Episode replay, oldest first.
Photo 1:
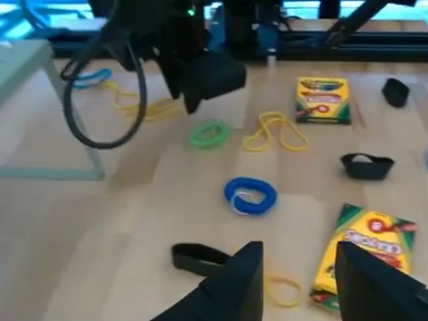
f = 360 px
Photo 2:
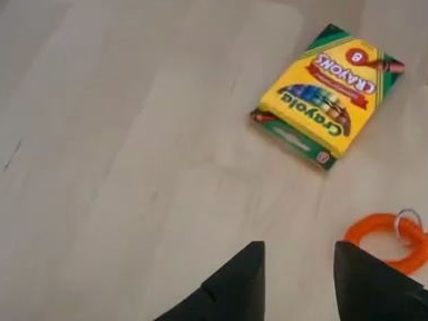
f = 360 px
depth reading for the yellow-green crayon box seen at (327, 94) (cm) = 26.4
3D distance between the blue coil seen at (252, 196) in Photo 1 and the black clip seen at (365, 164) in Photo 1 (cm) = 12.7
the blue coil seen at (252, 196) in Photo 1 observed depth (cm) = 38.3
